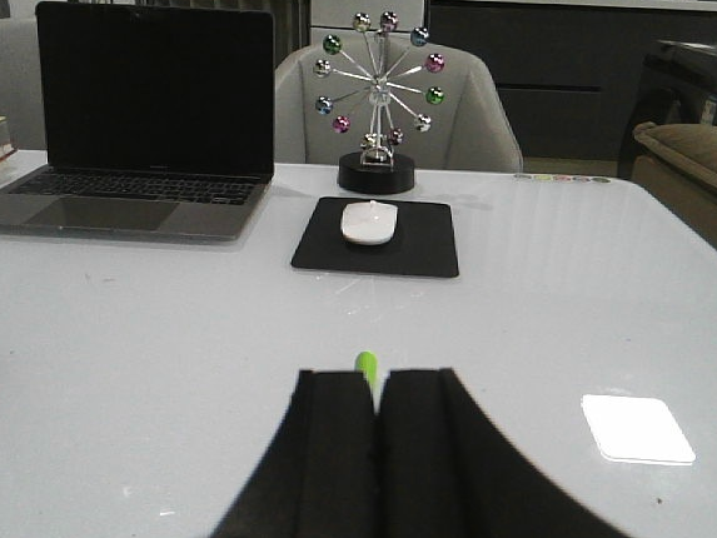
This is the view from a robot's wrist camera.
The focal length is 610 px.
the spot at (487, 253) depth:
637 millimeters.
camera range to the spot at (78, 230):
645 millimeters.
3D dist the spot at (549, 217) to the spot at (245, 89):
412 millimeters.
the spot at (73, 444) distance from viewpoint:
371 millimeters.
the spot at (245, 89) depth from viewpoint:
783 millimeters.
direct distance the spot at (78, 230)–the spot at (487, 253):
424 millimeters.
